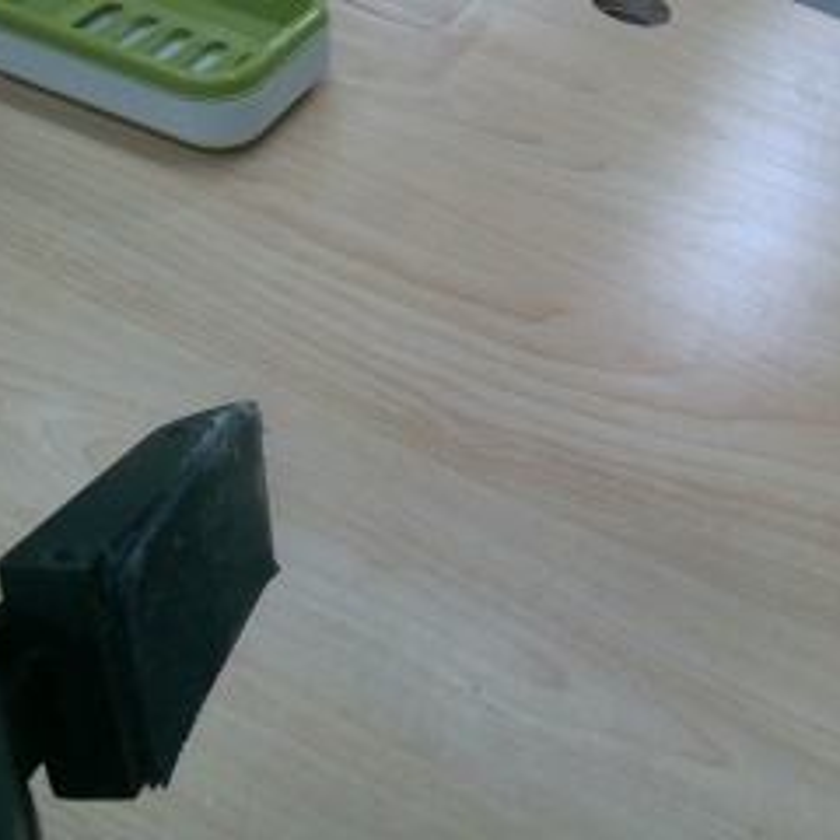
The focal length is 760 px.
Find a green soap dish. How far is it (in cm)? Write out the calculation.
Position in the image: (159, 85)
Edge pixels: (5, 73), (323, 73)
Span in the image = 323 - 5 = 318 px
Physical span ≈ 12.5 cm
Depth = focal length * physical span / span in the image = 760 * 12.5 / 318 = 29.9 cm
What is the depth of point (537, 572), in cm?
22.8
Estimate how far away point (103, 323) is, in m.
0.253
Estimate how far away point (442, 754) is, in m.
0.194
